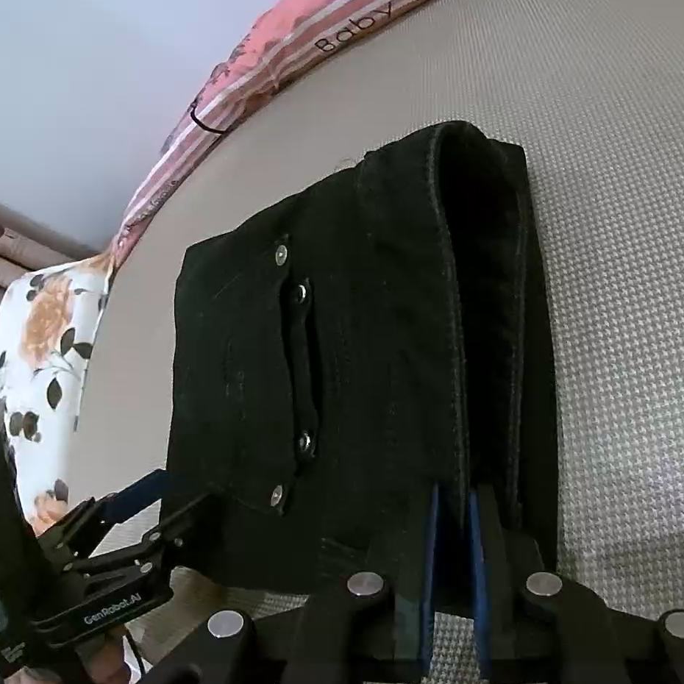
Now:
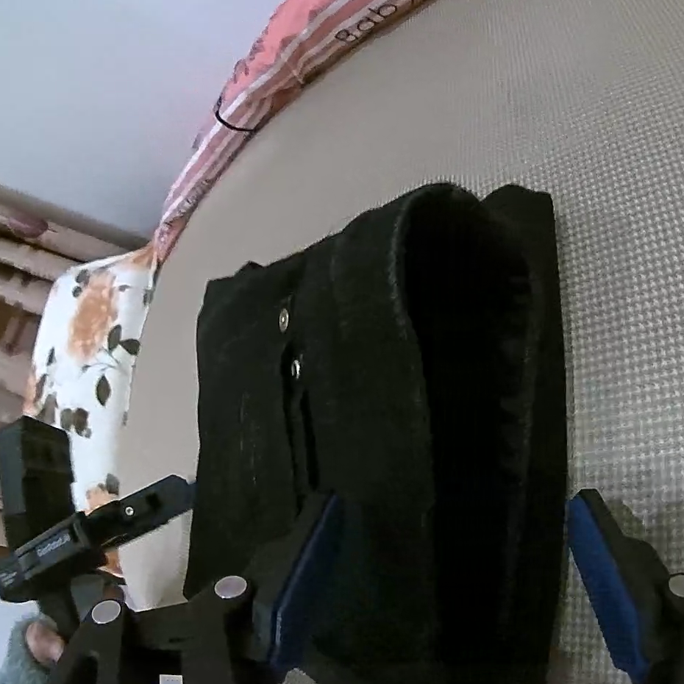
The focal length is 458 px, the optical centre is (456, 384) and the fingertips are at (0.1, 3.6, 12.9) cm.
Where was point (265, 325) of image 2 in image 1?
[254, 270]
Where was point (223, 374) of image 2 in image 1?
[205, 327]
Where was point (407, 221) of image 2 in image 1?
[440, 141]
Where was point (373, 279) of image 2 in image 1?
[408, 184]
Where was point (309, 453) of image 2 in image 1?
[313, 369]
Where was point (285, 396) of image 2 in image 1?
[284, 324]
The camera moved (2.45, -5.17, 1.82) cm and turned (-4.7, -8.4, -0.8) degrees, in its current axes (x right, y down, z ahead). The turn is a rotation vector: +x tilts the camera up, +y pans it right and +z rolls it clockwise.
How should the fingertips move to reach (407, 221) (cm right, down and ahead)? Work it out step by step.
In image 1: (440, 141)
Lens distortion: too large to triangulate
Depth by eye: about 11.7 cm
Right of the camera: about -1.3 cm
Down from the camera: about -4.4 cm
From the fingertips = (right, down, depth) - fingertips = (-1.3, -4.4, 11.7) - (0.1, 3.6, 12.9) = (-1.4, -8.0, -1.2) cm
Between the fingers? no
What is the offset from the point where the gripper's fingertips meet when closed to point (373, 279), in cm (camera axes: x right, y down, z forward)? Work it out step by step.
In image 1: (408, 184)
Lens distortion: too large to triangulate
Depth by eye: about 12.1 cm
Right of the camera = (x - centre x) * depth / focal length = (373 - 456) * 12.1 / 458 = -2.2 cm
Down from the camera = (y - centre y) * depth / focal length = (279 - 384) * 12.1 / 458 = -2.8 cm
From the fingertips = (right, down, depth) - fingertips = (-2.2, -2.8, 12.1) - (0.1, 3.6, 12.9) = (-2.3, -6.4, -0.8) cm
Between the fingers? no
